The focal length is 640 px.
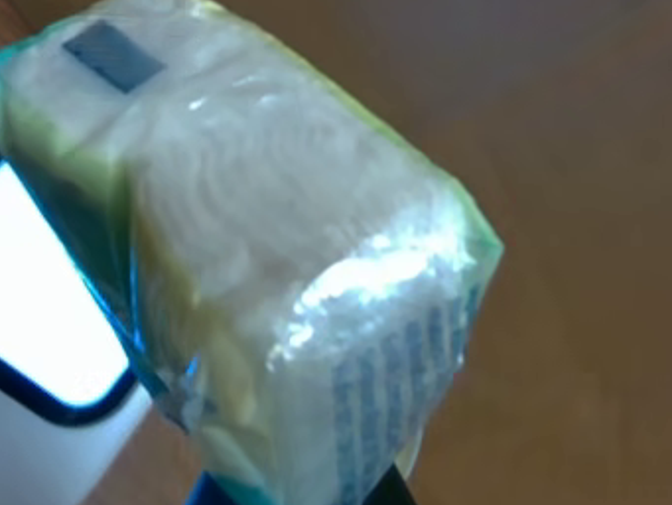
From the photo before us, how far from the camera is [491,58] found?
21.6 centimetres

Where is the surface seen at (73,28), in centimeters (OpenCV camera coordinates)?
(-3.3, -2.8, 7.9)

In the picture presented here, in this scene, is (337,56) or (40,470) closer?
(40,470)

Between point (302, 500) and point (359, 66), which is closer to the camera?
point (302, 500)

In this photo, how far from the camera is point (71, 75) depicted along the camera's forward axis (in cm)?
7.6

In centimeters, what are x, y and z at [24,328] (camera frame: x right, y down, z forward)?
(-8.2, 2.0, 16.6)

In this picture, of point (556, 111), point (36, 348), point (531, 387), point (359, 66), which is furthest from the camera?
point (531, 387)

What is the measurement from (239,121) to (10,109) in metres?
0.027

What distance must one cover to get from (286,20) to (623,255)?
15.3cm

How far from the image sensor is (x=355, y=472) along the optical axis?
0.070 m

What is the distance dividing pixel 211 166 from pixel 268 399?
0.087 ft

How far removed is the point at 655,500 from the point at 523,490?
0.197 ft

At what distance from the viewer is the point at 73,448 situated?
0.169 m

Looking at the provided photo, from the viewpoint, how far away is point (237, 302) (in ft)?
0.211

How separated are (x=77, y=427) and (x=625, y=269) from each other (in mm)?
192

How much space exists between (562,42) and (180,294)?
179 mm

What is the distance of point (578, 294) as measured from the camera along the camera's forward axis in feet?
0.827

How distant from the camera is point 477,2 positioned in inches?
8.17

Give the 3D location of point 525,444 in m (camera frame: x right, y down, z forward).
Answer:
(0.089, 0.091, 0.310)

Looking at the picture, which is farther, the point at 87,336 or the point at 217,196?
the point at 87,336

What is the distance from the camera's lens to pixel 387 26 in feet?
0.738

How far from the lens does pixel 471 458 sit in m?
0.331

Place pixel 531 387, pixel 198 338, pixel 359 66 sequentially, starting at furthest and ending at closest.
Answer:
pixel 531 387 → pixel 359 66 → pixel 198 338
